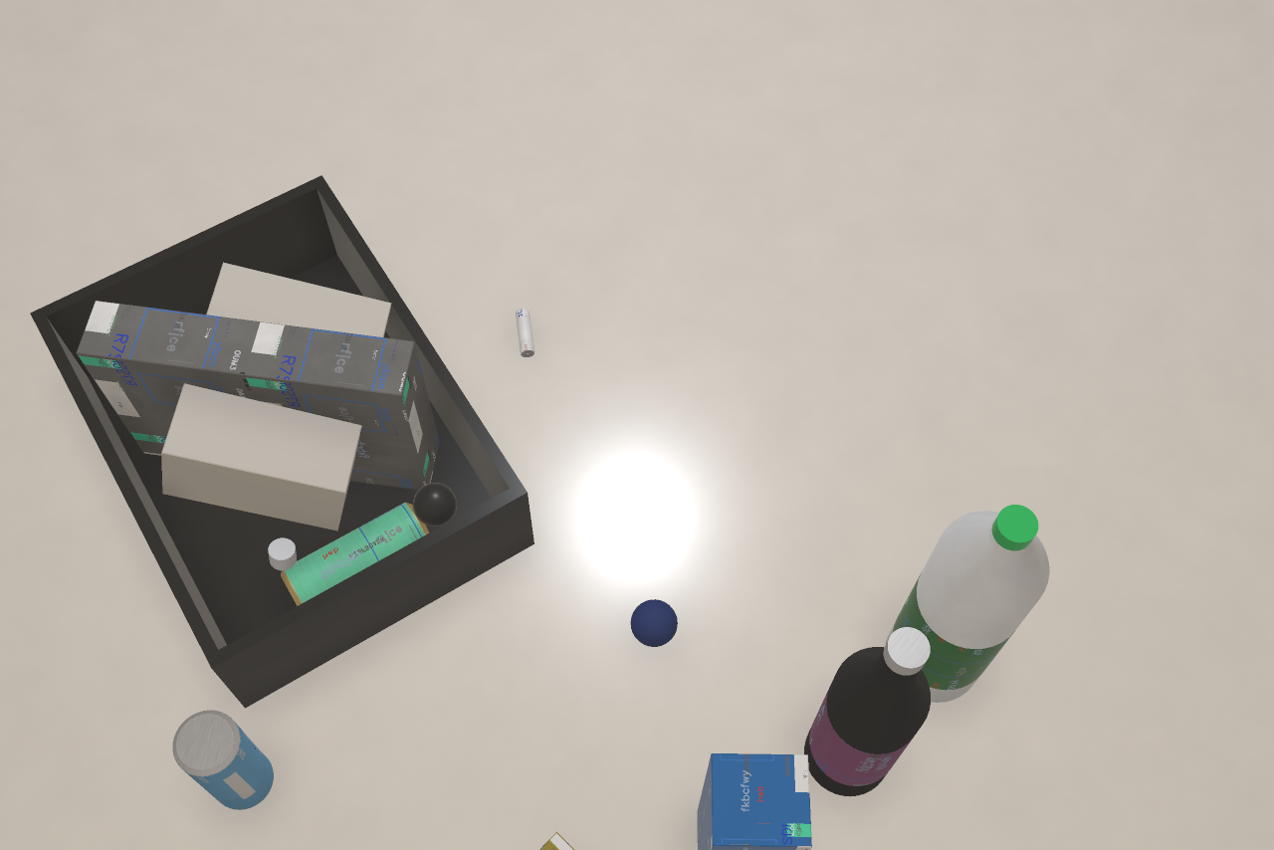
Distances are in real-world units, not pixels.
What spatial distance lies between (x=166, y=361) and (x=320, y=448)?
148 mm

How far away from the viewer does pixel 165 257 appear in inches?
53.29

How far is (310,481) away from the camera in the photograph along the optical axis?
1224 millimetres

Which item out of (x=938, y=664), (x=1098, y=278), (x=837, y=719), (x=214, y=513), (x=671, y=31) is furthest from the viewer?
(x=671, y=31)

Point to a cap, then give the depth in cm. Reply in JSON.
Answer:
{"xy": [282, 553], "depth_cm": 127.6}

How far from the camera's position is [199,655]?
130.2cm

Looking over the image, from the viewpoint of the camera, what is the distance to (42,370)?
143.3 cm

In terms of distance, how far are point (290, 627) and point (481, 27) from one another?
777 mm

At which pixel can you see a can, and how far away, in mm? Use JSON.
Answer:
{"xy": [223, 759], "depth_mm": 1126}

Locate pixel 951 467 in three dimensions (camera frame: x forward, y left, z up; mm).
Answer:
(1398, -307, -41)

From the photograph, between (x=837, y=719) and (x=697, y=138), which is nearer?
(x=837, y=719)

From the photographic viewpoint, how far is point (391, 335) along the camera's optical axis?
4.707ft

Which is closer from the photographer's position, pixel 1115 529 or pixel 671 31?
pixel 1115 529

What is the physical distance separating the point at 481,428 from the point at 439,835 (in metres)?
0.355

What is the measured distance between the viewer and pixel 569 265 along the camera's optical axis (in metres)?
1.498

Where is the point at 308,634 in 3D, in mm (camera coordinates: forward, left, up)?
(1228, 283, -180)

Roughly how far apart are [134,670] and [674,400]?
1.858ft

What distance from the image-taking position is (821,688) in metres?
1.296

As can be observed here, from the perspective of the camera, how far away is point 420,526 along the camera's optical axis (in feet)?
4.279
